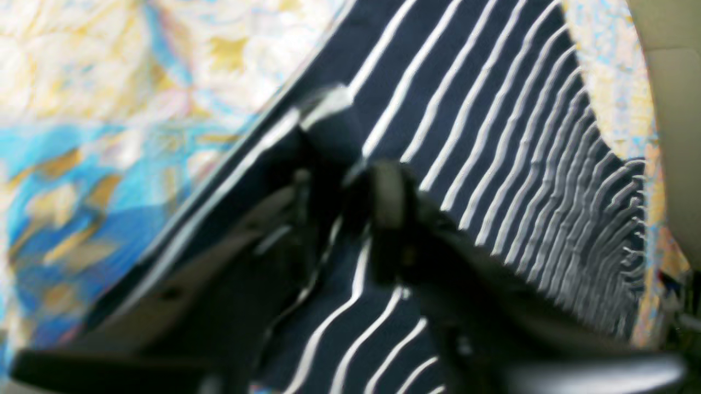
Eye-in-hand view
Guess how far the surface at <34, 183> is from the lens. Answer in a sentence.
The distance between the lens and the surface at <34, 183> is 9.3 centimetres.

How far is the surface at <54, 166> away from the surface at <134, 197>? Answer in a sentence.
The direct distance between the surface at <54, 166> and the surface at <134, 197> works out to 2.4 centimetres.

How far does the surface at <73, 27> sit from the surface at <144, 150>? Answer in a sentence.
A string stretched from the surface at <144, 150> to the surface at <73, 27> would measure 4.4 centimetres.

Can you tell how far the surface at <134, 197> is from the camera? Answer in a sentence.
Along the camera's viewing axis, the surface at <134, 197> is 10.8 centimetres out.

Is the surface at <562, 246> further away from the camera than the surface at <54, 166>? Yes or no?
yes

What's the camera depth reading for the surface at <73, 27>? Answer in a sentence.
The surface at <73, 27> sits 9.7 centimetres from the camera.

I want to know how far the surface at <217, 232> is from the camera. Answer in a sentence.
In camera coordinates, the surface at <217, 232> has a depth of 12.6 centimetres.

